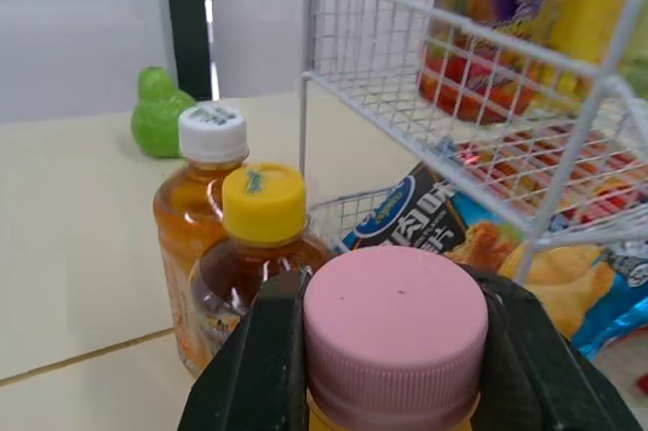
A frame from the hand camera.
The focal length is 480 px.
Input: From the camera's view, is the claim 'the yellow-capped bottle @ [269, 242] is not left of the green pear @ [161, 103]' mistaken?
Output: no
Input: If a printed copy of the photo were rotated by 180 degrees once, where would the green pear @ [161, 103] be, right or left?
Output: right
Input: If a radar at the camera scanned the scene, which of the yellow-capped bottle @ [269, 242] or the green pear @ [161, 103] would give the shorter echo delay?
Output: the yellow-capped bottle
Input: Would a student be correct in claiming the camera is closer to the yellow-capped bottle @ [269, 242] than to the green pear @ [161, 103]?
Output: yes
